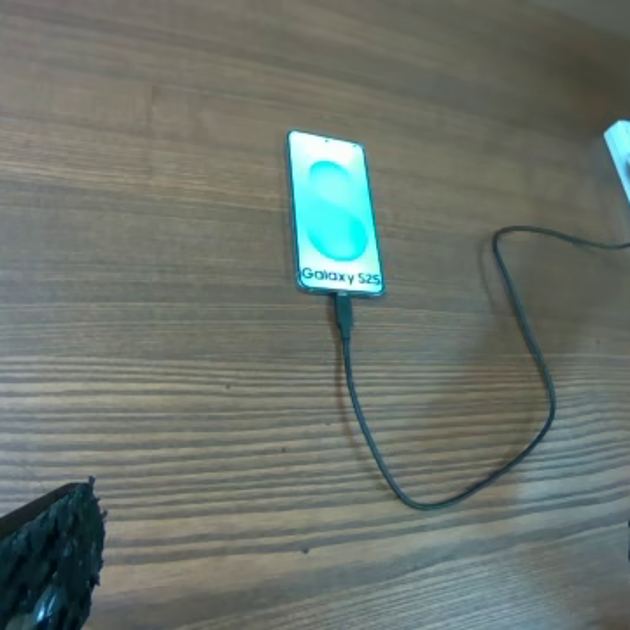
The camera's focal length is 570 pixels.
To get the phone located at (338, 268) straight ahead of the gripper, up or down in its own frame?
Down
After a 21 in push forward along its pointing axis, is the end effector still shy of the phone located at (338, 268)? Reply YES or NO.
NO
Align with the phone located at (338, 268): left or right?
Left
